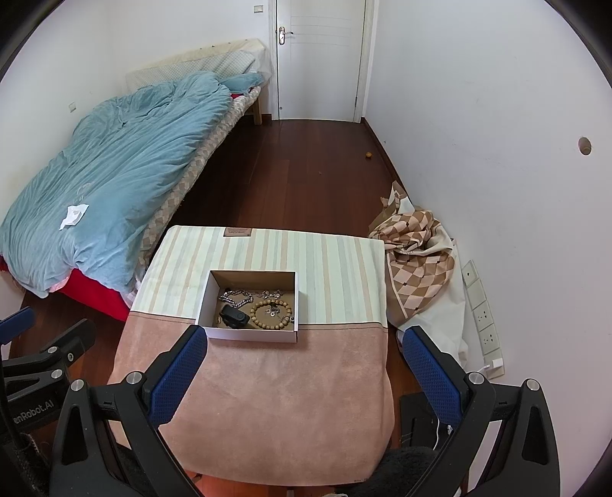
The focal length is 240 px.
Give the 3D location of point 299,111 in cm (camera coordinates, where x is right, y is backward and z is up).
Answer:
(-4.8, -208.1, 152.5)

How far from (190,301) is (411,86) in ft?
5.006

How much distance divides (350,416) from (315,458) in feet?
0.336

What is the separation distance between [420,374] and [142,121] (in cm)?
179.3

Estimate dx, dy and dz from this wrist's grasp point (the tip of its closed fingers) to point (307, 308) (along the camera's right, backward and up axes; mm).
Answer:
(6, -346, -62)

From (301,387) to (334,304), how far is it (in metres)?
0.181

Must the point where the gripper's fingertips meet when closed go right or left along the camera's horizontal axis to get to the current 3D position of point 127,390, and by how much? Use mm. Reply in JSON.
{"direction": "left", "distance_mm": 59}

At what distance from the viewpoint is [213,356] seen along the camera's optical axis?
1.331 feet

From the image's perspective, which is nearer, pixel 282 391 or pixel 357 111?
pixel 282 391

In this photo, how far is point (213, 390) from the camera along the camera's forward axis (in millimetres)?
364

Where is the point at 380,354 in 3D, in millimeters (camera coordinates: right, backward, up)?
(147, -417, -184)

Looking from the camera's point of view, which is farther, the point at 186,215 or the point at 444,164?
the point at 186,215

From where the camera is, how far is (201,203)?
4.368 feet

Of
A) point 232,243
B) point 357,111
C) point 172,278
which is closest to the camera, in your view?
point 172,278

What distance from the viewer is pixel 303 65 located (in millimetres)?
1653

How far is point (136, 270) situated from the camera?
53.7 cm

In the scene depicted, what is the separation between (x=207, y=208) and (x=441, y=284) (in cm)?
127.1

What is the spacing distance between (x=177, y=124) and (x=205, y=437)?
1.089m

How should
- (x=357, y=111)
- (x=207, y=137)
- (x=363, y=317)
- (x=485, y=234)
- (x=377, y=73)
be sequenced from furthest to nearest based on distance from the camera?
(x=357, y=111)
(x=377, y=73)
(x=207, y=137)
(x=485, y=234)
(x=363, y=317)

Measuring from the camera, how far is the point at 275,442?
31.5cm

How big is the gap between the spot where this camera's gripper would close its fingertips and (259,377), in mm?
324

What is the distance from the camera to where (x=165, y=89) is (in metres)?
1.250

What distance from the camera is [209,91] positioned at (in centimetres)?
111.9

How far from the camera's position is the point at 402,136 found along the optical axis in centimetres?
128.9

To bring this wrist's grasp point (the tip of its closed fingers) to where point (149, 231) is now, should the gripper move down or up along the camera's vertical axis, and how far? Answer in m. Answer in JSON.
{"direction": "up", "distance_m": 0.124}

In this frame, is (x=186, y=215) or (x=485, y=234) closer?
(x=485, y=234)

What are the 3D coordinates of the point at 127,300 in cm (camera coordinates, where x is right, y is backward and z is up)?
(-53.0, -55.3, -12.1)
